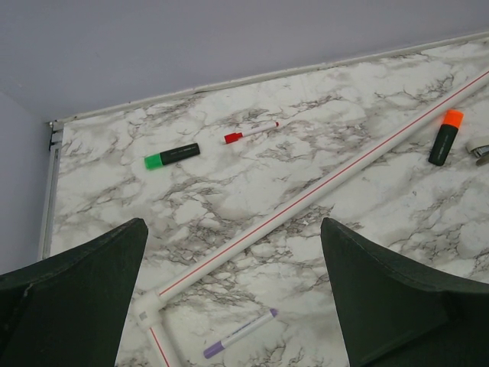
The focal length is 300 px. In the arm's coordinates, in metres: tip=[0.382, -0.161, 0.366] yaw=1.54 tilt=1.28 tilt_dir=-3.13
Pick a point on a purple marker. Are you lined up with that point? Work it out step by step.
Purple marker: at (248, 328)
Spot straight below the gripper: (269, 287)
Gap right in the picture: about -0.033 m
Gap up in the picture: about -0.058 m
Picture right, in the arm's axes = (cos(yaw), sin(yaw)) = (cos(1.54), sin(1.54)) = (0.031, 1.000)
Picture up, in the arm's axes = (-sin(yaw), cos(yaw)) = (-1.000, 0.031)
Move = gap right * picture right + gap up * picture up = -0.033 * (0.031, 1.000) + (-0.058) * (-1.000, 0.031) = (0.057, -0.035) m
New position = tip + move = (0.382, -0.161) + (0.057, -0.035) = (0.439, -0.196) m
Distance to move = sqrt(0.057^2 + (-0.035)^2) = 0.067 m
Lined up (within 0.02 m)? 0.067 >= 0.02, so no
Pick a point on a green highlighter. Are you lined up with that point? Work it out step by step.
Green highlighter: at (173, 156)
Spot straight below the gripper: (269, 287)
Gap right in the picture: about -0.171 m
Gap up in the picture: about 0.232 m
Picture right, in the arm's axes = (cos(yaw), sin(yaw)) = (cos(1.54), sin(1.54)) = (0.031, 1.000)
Picture up, in the arm's axes = (-sin(yaw), cos(yaw)) = (-1.000, 0.031)
Move = gap right * picture right + gap up * picture up = -0.171 * (0.031, 1.000) + 0.232 * (-1.000, 0.031) = (-0.237, -0.164) m
New position = tip + move = (0.382, -0.161) + (-0.237, -0.164) = (0.145, -0.325) m
Distance to move = sqrt((-0.237)^2 + (-0.164)^2) = 0.288 m
Lined up (within 0.02 m)? 0.288 >= 0.02, so no
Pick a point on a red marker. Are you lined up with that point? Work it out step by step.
Red marker: at (234, 137)
Spot straight below the gripper: (269, 287)
Gap right in the picture: about -0.057 m
Gap up in the picture: about 0.266 m
Picture right, in the arm's axes = (cos(yaw), sin(yaw)) = (cos(1.54), sin(1.54)) = (0.031, 1.000)
Picture up, in the arm's axes = (-sin(yaw), cos(yaw)) = (-1.000, 0.031)
Move = gap right * picture right + gap up * picture up = -0.057 * (0.031, 1.000) + 0.266 * (-1.000, 0.031) = (-0.268, -0.049) m
New position = tip + move = (0.382, -0.161) + (-0.268, -0.049) = (0.114, -0.210) m
Distance to move = sqrt((-0.268)^2 + (-0.049)^2) = 0.272 m
Lined up (within 0.02 m)? 0.272 >= 0.02, so no
